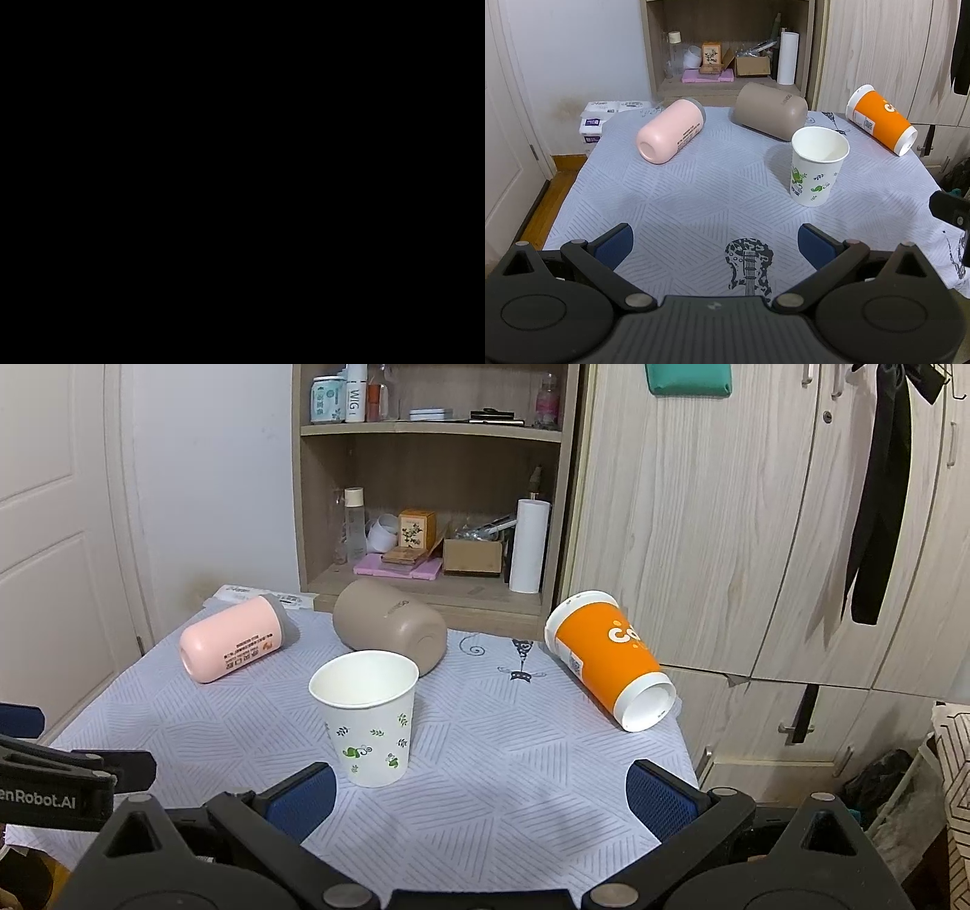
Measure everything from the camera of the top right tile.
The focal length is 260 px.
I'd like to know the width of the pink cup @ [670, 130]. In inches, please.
2.4 inches
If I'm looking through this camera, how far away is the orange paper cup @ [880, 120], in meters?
0.378 meters
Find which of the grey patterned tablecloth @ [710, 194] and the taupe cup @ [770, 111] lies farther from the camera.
the taupe cup
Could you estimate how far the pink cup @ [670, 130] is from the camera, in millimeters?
350 millimeters
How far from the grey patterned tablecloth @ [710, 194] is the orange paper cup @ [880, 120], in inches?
12.8 inches
